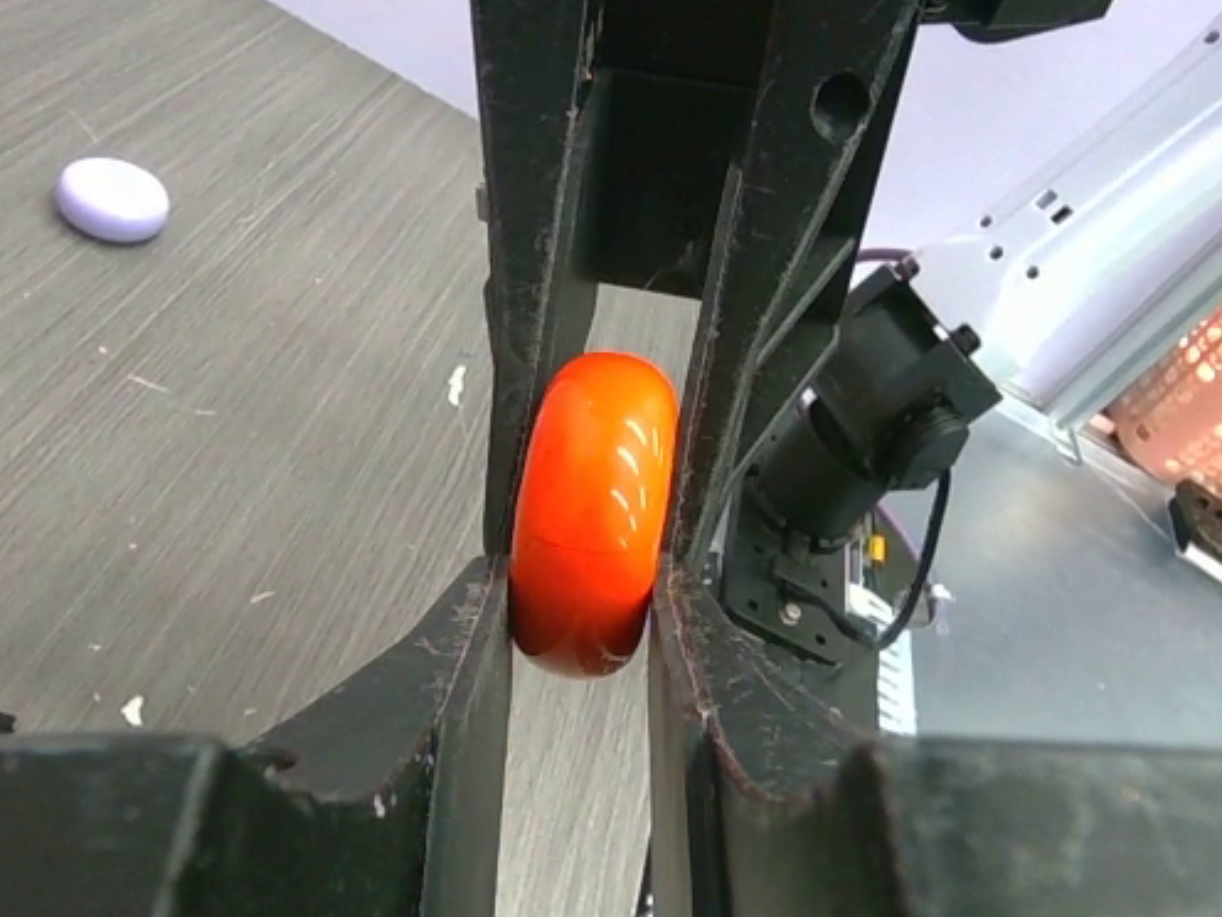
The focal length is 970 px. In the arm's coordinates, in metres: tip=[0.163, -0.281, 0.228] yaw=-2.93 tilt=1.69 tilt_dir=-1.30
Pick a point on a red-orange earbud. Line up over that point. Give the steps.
Red-orange earbud: pixel (597, 467)
Going straight down, the gripper lands at: (570, 579)
Error right in the picture ~ -0.008 m, after correcting for the viewing angle (in raw pixels, the point is right of the landing spot)
Error up in the picture ~ -0.005 m, after correcting for the viewing angle (in raw pixels, the point is above the landing spot)
Picture right, in the arm's axes = (cos(yaw), sin(yaw)) = (cos(-2.93), sin(-2.93)) = (-0.978, -0.210)
Picture up, in the arm's axes = (-sin(yaw), cos(yaw)) = (0.210, -0.978)
Move = error right * picture right + error up * picture up = -0.008 * (-0.978, -0.210) + (-0.005) * (0.210, -0.978) = (0.007, 0.007) m
Goal = tip + move = (0.163, -0.281) + (0.007, 0.007) = (0.170, -0.274) m
Length of the move = sqrt(0.007**2 + 0.007**2) = 0.010 m
Already lined up (within 0.02 m)? 0.010 < 0.02, so yes
